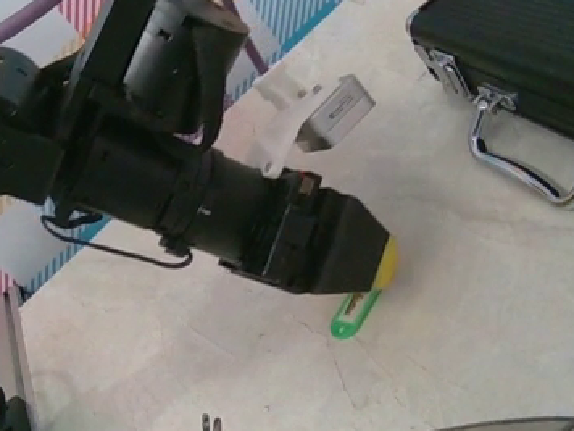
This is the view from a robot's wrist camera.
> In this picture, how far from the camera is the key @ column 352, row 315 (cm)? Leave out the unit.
41.2
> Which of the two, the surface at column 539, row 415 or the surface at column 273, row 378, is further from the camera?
surface at column 273, row 378
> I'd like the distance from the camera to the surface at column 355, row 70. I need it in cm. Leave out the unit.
61.9
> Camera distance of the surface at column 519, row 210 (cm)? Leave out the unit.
40.1
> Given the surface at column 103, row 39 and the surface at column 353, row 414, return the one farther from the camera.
surface at column 353, row 414
